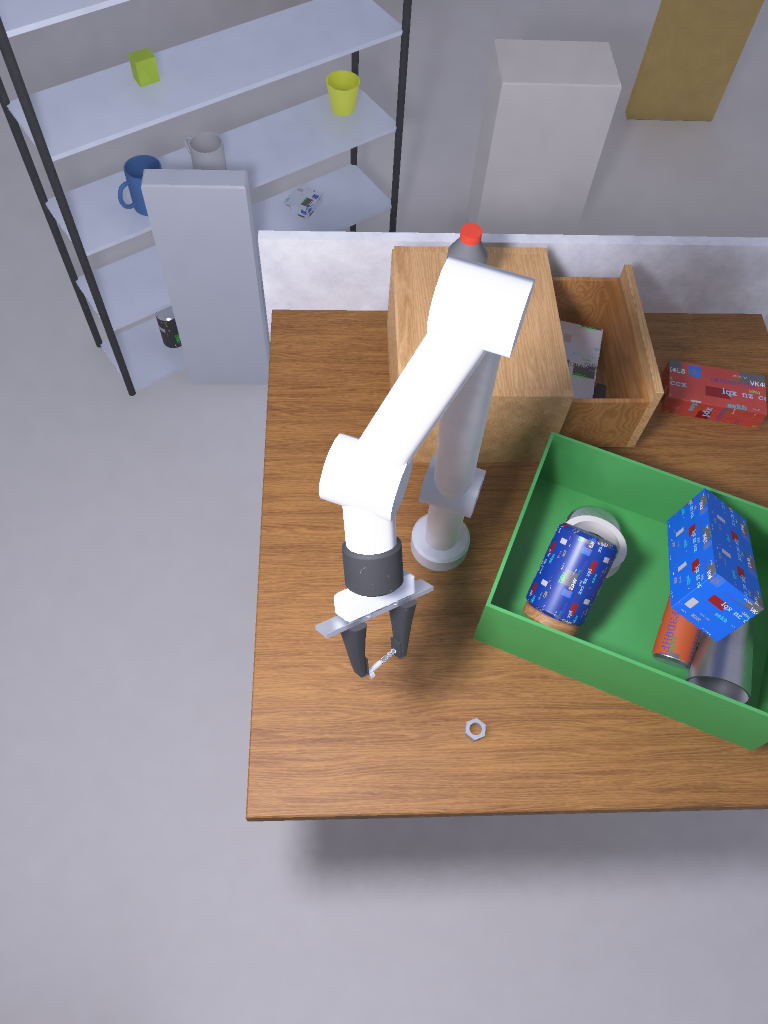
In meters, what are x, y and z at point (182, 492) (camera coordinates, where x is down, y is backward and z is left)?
(-0.051, -2.107, 0.525)

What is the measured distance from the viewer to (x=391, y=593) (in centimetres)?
81.8

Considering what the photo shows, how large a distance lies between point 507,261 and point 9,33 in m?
0.952

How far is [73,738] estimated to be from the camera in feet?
5.865

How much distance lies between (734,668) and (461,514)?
402mm

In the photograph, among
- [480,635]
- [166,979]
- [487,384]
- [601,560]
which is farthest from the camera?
[166,979]

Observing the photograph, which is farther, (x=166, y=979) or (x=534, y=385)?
(x=166, y=979)

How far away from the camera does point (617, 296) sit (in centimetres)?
132.2

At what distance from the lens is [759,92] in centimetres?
307.6

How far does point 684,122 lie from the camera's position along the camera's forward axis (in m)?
2.965

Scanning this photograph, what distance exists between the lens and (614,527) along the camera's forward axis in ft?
3.862

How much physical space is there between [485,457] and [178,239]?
980 millimetres

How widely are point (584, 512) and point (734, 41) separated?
7.694 feet

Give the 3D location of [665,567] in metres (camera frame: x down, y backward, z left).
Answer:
(0.083, -1.216, -0.423)

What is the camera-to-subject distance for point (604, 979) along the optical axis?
1.603 m

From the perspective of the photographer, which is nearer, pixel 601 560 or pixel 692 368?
pixel 601 560

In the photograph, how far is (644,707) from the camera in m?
1.111
